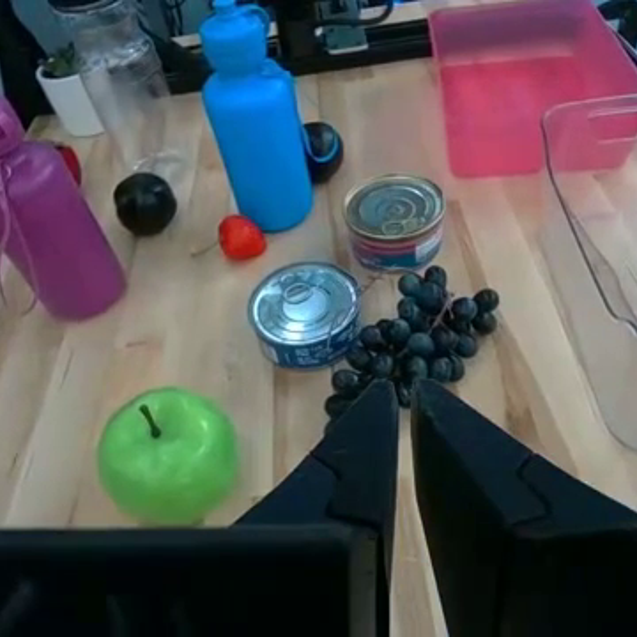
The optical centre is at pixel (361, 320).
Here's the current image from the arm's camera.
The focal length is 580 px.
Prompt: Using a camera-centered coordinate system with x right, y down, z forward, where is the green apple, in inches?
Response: (-4.2, 2.9, 12.7)

